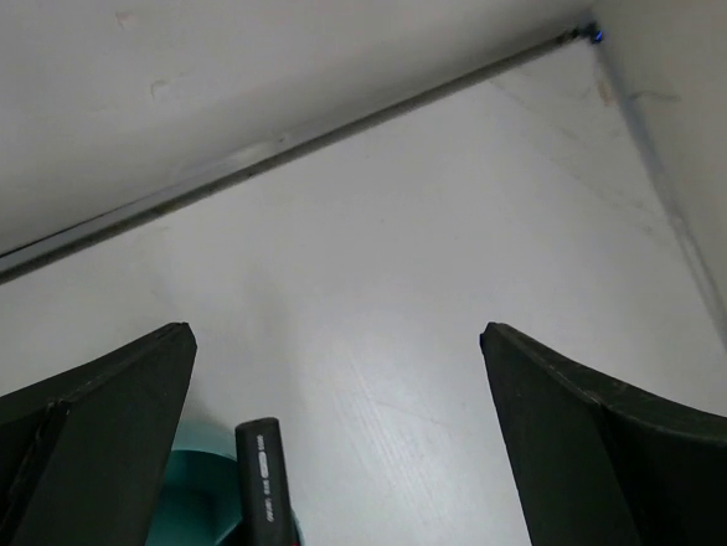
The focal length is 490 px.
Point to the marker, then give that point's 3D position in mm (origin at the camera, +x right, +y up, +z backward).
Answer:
[261, 472], at (-54, -105, -253)

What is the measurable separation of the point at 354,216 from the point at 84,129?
0.667ft

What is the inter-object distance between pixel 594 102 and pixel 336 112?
26.7 cm

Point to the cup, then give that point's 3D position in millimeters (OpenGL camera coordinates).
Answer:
[205, 503], at (-97, -141, -293)

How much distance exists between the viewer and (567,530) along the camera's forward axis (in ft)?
0.303

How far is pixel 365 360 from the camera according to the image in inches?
15.43

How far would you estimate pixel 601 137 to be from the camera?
48.8 centimetres

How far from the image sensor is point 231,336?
14.27 inches

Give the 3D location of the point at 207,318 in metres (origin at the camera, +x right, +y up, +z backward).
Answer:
(-0.116, -0.034, -0.358)

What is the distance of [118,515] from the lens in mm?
102

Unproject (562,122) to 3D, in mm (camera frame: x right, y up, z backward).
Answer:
(194, 147, -474)

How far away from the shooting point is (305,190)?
1.279ft

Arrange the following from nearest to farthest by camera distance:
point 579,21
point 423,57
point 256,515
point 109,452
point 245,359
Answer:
point 109,452, point 256,515, point 245,359, point 423,57, point 579,21

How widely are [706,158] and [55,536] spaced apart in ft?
1.910

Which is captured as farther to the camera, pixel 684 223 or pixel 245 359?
pixel 684 223

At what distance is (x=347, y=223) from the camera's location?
0.398 meters

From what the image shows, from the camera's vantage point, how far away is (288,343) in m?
0.375

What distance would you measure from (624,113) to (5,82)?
1.732 feet
